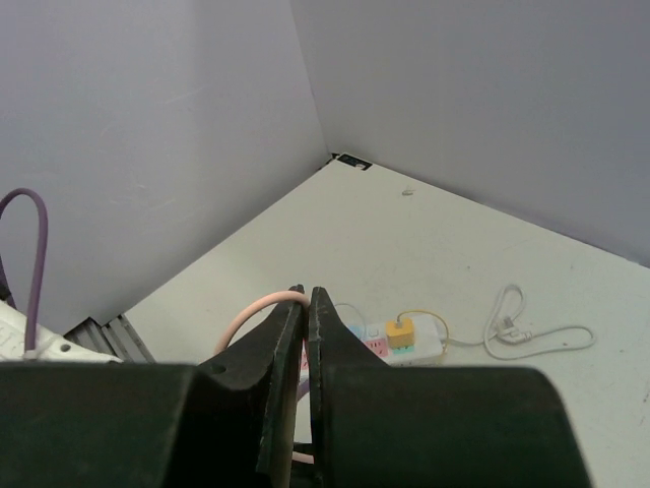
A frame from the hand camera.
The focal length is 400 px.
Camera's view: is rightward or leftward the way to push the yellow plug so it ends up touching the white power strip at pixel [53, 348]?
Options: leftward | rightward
leftward
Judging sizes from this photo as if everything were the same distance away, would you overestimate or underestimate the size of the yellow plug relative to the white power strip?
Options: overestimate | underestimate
underestimate
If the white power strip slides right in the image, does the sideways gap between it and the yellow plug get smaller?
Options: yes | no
yes
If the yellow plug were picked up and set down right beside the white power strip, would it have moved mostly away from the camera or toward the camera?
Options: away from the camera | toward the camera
toward the camera
